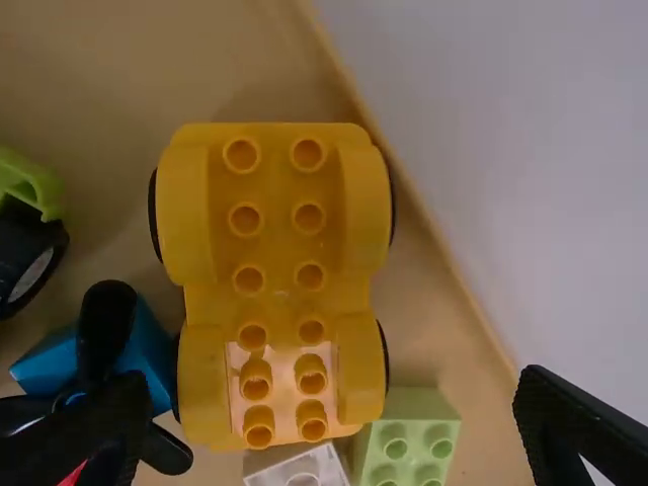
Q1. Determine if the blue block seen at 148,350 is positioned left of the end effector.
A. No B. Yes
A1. B.

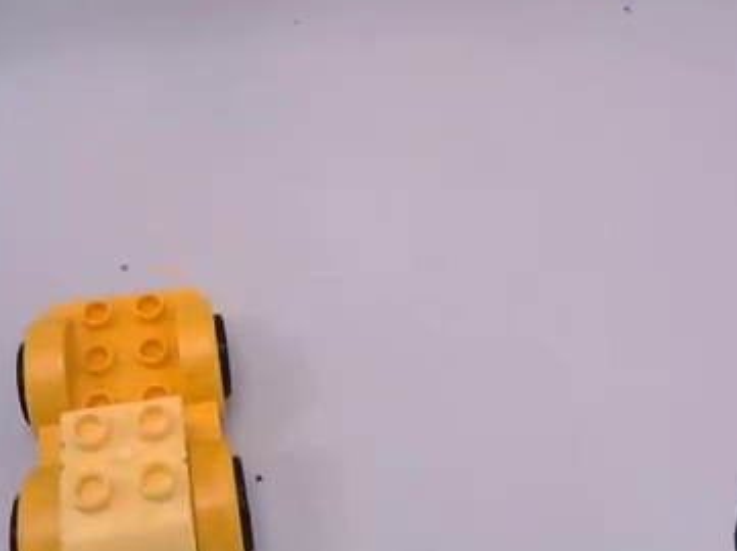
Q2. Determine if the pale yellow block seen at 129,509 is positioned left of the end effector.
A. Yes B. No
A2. A.

